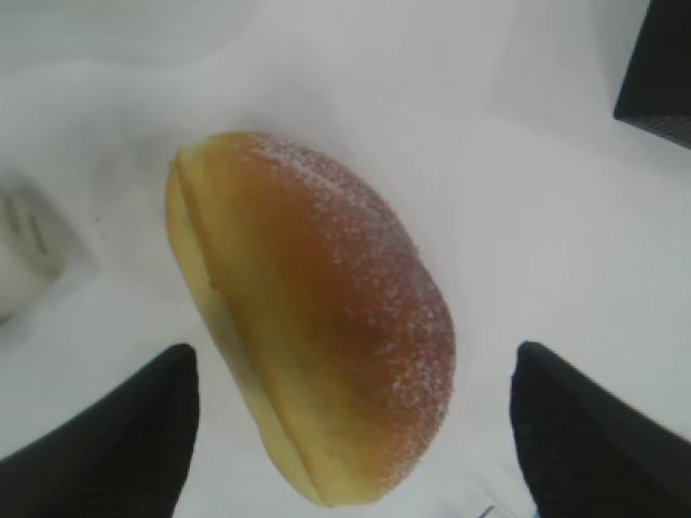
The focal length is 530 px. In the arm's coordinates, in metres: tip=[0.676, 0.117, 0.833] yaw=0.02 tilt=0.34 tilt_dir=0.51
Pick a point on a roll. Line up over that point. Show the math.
Roll: at (313, 323)
Spot straight below the gripper: (350, 373)
Error right in the picture ≈ -0.009 m
Error up in the picture ≈ 0.013 m
Picture right, in the arm's axes = (cos(yaw), sin(yaw)) = (cos(0.02), sin(0.02)) = (1.000, 0.020)
Picture up, in the arm's axes = (-sin(yaw), cos(yaw)) = (-0.020, 1.000)
Move = error right · picture right + error up · picture up = -0.009 · (1.000, 0.020) + 0.013 · (-0.020, 1.000) = (-0.009, 0.013) m
Goal = tip + move = (0.676, 0.117) + (-0.009, 0.013) = (0.667, 0.130) m
Length of the move = √((-0.009)² + 0.013²) = 0.016 m
Lined up already (within 0.02 m)? 0.016 < 0.02, so yes
